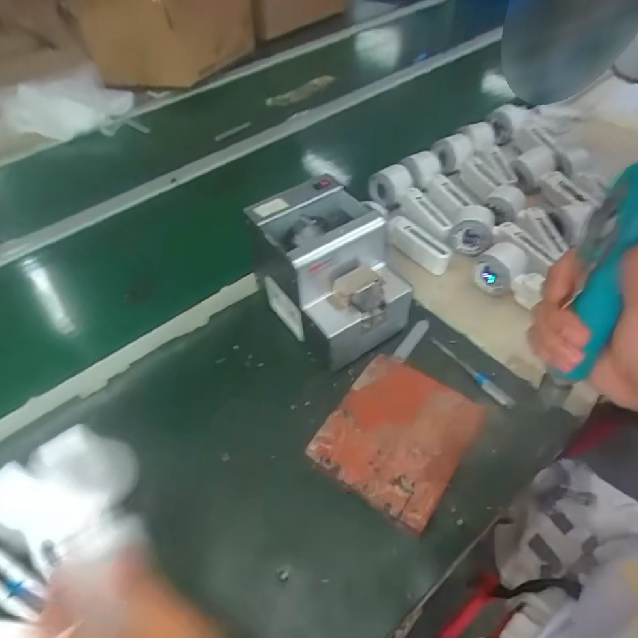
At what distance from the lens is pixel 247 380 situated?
529 mm

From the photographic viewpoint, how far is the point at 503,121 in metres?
0.814

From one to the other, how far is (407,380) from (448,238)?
10.13 inches

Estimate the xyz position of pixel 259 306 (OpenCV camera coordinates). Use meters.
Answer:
(-0.083, -0.017, 0.590)

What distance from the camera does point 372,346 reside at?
0.533 meters

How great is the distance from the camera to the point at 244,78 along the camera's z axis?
124.2cm

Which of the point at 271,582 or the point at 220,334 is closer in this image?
the point at 271,582

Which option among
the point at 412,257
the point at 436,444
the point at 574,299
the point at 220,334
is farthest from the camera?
the point at 412,257

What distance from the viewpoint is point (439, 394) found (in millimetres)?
464

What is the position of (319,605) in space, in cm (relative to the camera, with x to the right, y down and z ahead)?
(0.1, 25.5, 37.6)

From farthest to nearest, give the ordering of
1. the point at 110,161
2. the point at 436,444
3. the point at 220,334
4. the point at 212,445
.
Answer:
the point at 110,161 → the point at 220,334 → the point at 212,445 → the point at 436,444

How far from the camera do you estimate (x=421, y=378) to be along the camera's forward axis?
47.5 cm

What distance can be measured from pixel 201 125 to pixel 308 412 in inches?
37.87

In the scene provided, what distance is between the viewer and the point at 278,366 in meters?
0.538

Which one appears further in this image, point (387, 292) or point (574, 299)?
point (387, 292)

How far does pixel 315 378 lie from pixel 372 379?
0.278 feet

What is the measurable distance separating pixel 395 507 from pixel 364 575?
0.229 ft

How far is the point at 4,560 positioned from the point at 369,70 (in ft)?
7.070

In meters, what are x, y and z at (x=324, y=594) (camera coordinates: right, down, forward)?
(0.005, 0.248, 0.381)

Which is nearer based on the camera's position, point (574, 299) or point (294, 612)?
point (574, 299)

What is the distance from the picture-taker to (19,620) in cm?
35.7

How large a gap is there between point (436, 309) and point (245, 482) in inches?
13.06

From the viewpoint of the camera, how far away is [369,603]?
377 millimetres
